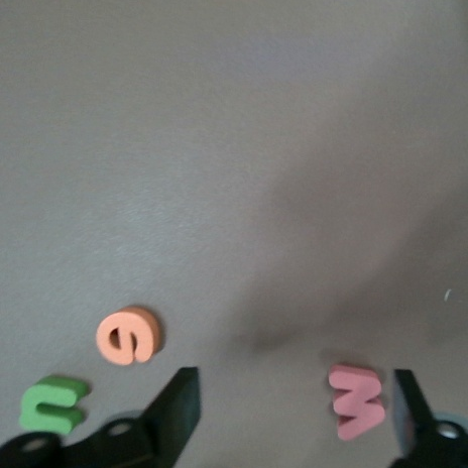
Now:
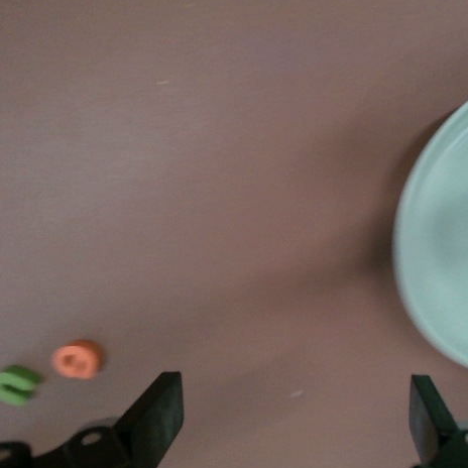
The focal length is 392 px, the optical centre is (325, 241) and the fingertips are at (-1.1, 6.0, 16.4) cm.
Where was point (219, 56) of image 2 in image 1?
out of view
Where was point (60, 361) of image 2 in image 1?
[105, 340]
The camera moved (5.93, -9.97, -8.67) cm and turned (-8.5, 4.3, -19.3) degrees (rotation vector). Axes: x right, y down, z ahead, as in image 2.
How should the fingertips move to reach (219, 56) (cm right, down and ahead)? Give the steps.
Same point in image 1: out of view, so can't triangulate
Estimated depth ≈ 22.0 cm
Right of the camera = (x - centre x) × depth / focal length = (219 - 325) × 22.0 / 392 = -5.9 cm
Down from the camera = (y - centre y) × depth / focal length = (56 - 241) × 22.0 / 392 = -10.4 cm
Offset = (right, down, depth) - fingertips = (-5.9, -10.4, 22.0) - (-1.1, 6.0, 16.4) = (-4.8, -16.4, 5.6) cm
Between the fingers? no
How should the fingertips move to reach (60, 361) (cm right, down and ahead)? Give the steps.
Same point in image 1: (105, 340)
Lens distortion: small
Without the rotation = (105, 340) rotated by (8.5, -4.3, 19.3) degrees = (56, 199)
Parallax in y = 199 - 361 = -162 px
Pixels from centre = 199 - 241 = -42 px
Depth = (focal length × move down - pixels from centre × move ahead) / parallax = (392 × (-9.97) - (-42) × (-8.67)) / (-162) = (-3908.24 - 364.14) / (-162) = -4272.38 / (-162) = 26.4 cm
Right of the camera ≈ -18.1 cm
Down from the camera ≈ 8.2 cm
Offset = (right, down, depth) - fingertips = (-18.1, 8.2, 26.4) - (-1.1, 6.0, 16.4) = (-17.0, 2.2, 10.0) cm
Between the fingers? no
